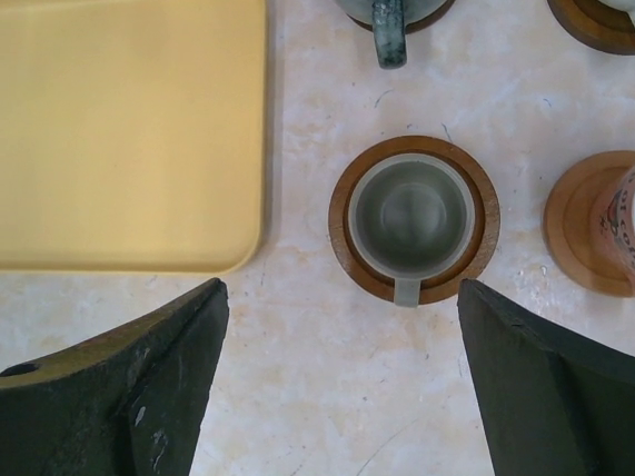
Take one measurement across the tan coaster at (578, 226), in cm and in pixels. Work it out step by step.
True size ≈ 8.3 cm
Edges: (585, 287), (596, 154)
Size in the image = √((596 − 585)² + (287 − 154)²) = 133 px
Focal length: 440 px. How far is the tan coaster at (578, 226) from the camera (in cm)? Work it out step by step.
Depth = focal length × true size ÷ size in the image = 440 × 8.3 ÷ 133 = 27.5 cm
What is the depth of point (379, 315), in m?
0.291
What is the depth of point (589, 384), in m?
0.071
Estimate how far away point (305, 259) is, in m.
0.301
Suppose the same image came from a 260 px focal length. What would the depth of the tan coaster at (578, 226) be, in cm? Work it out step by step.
Depth = focal length × true size ÷ size in the image = 260 × 8.3 ÷ 133 = 16.2 cm
